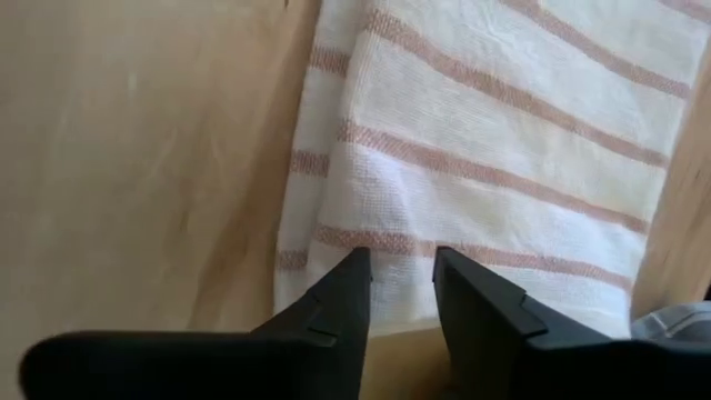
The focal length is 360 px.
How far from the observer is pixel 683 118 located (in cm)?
19.9

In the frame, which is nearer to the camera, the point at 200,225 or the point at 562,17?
the point at 200,225

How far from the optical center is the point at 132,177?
0.099m

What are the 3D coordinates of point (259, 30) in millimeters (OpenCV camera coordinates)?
(-29, -50, 104)

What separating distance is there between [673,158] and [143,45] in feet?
0.856

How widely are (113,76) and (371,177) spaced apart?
0.076 meters

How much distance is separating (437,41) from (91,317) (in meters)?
0.138

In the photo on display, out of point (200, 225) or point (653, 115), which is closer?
point (200, 225)

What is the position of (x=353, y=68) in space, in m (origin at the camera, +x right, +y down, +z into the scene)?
(-0.001, -0.042, 0.113)

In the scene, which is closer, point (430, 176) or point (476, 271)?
point (476, 271)

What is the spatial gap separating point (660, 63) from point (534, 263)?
12.5cm

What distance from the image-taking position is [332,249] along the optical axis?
114 mm

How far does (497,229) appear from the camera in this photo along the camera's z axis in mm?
147

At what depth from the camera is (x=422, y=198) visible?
0.424ft

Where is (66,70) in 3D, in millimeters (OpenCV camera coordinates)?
(-73, -33, 88)

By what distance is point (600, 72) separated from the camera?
16.3 cm

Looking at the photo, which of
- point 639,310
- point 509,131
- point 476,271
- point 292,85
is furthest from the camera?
point 639,310

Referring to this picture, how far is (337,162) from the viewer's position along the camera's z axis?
0.371ft

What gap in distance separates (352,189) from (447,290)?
4.2 cm

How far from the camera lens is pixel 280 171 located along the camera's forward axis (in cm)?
11.5

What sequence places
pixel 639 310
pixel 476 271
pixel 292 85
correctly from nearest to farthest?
pixel 476 271 < pixel 292 85 < pixel 639 310

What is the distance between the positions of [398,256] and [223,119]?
0.227ft

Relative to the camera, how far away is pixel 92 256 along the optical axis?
99mm
